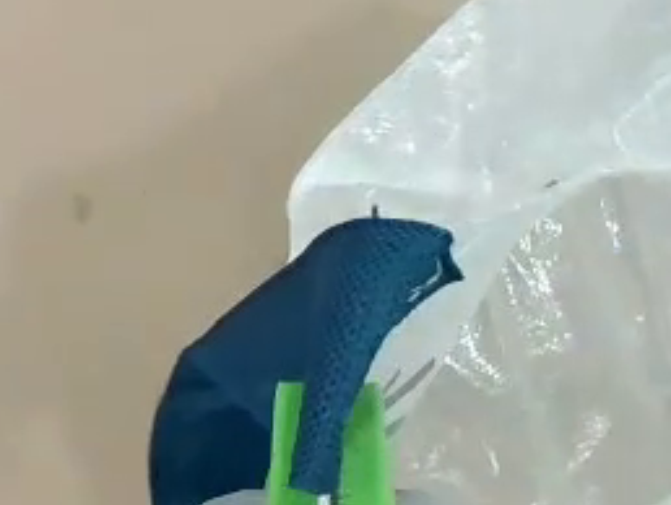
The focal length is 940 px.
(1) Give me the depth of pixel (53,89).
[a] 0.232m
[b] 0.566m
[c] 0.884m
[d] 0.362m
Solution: d
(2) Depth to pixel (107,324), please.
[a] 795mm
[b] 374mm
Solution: b
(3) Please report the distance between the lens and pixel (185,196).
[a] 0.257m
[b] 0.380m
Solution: b
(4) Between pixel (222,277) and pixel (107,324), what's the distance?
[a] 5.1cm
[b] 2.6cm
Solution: a
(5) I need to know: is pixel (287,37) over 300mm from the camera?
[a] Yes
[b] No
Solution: a
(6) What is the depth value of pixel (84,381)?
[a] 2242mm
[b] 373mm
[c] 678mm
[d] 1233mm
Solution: b
